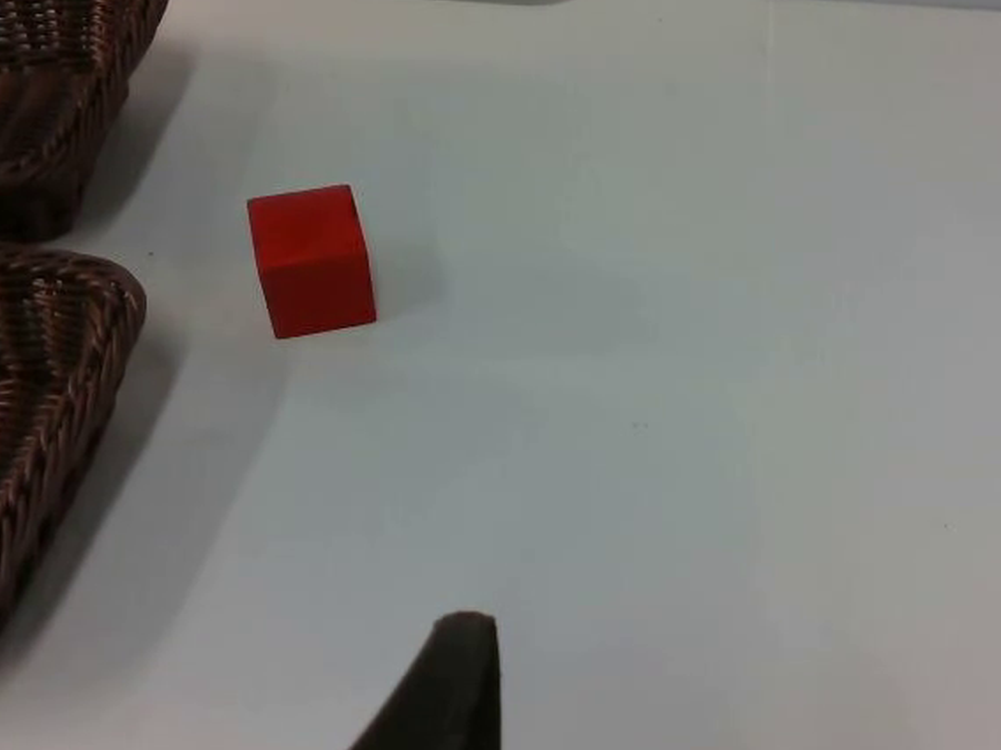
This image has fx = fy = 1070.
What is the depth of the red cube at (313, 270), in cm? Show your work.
Real span ≈ 6.6 cm
Opposite edges: (300, 192), (323, 330)
Span in the image = √((323 - 300)² + (330 - 192)²) = 140 px
Depth = focal length × real span / span in the image = 1070 × 6.6 / 140 = 50.4 cm
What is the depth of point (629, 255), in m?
0.558
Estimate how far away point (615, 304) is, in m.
0.534
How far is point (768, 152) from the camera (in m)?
0.614
